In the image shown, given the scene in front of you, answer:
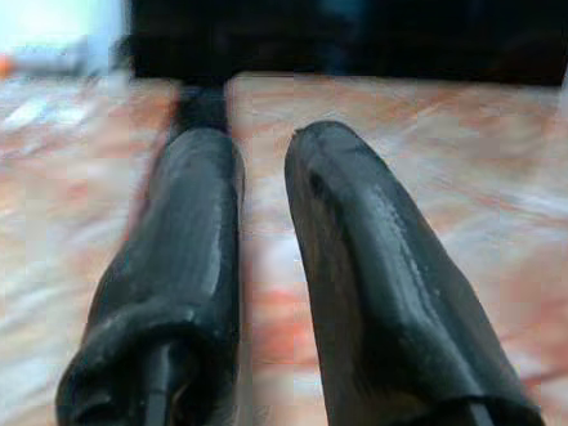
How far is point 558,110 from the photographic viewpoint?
87.4 cm

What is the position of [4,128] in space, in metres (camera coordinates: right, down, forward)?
(-0.371, -0.113, 0.664)

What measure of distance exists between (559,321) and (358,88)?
0.642 m

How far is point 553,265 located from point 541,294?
0.044 m

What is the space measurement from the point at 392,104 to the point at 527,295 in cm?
54.1

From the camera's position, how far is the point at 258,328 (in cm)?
29.8

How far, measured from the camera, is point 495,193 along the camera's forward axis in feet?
1.628

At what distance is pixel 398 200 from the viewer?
74 mm

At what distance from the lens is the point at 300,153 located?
90 mm

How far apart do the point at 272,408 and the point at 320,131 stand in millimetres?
190

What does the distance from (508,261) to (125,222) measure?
0.302m

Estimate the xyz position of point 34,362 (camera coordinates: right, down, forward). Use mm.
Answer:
(-137, 82, 275)

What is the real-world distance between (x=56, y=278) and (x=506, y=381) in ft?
1.108

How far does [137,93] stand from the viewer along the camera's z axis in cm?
87.2

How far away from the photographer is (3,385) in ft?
0.848

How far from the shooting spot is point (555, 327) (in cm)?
32.0

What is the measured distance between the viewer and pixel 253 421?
241 mm

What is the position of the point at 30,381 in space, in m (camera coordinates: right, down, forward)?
(-0.133, 0.088, 0.261)
